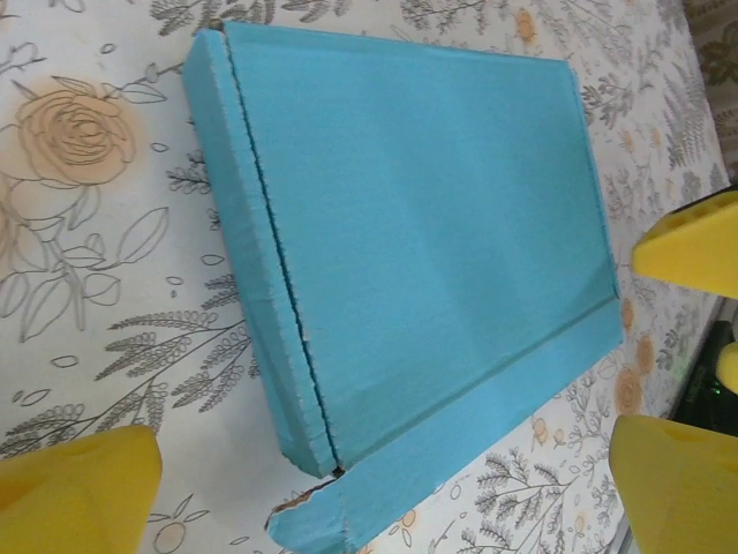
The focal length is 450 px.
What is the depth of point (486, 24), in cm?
24.2
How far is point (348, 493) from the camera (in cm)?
12.9
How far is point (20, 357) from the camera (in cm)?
11.0
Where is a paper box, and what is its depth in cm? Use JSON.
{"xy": [415, 221], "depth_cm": 15.8}
